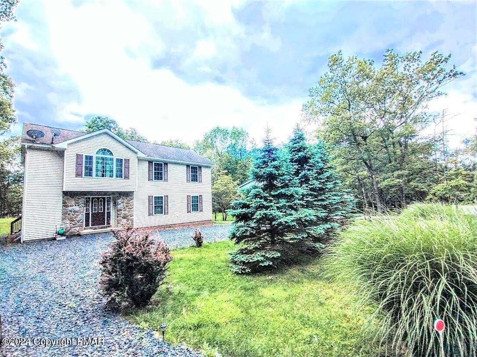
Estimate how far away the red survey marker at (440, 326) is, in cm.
181.4
